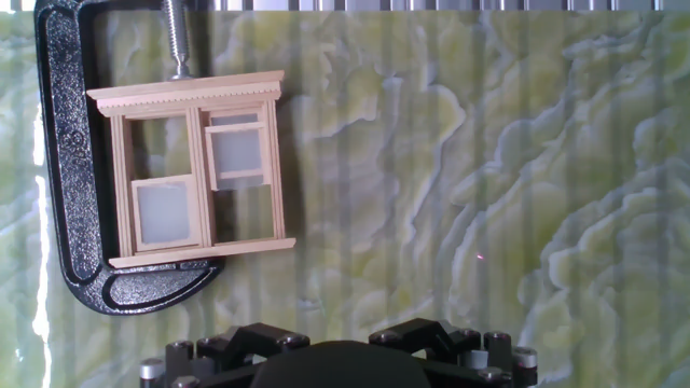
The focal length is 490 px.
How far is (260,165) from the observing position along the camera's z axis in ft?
1.367

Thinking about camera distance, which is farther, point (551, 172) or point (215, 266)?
point (551, 172)

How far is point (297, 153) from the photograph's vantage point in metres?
0.425

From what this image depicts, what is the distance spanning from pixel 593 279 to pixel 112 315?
16.16 inches

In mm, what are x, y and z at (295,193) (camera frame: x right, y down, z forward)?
(-46, 3, 425)

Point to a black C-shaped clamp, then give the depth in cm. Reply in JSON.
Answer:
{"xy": [74, 194], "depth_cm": 40.8}

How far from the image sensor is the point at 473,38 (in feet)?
1.404

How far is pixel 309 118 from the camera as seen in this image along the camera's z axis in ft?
1.396

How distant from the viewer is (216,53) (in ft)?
1.392

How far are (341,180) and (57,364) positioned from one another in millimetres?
292

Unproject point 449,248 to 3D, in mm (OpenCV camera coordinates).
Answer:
(88, 51, 426)

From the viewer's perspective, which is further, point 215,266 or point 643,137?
point 643,137

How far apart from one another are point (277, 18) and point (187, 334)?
28.5 cm

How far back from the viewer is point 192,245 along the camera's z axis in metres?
0.405

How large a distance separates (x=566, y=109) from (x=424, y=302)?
210 millimetres

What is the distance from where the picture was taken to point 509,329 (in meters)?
0.427

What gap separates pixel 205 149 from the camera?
0.410 metres
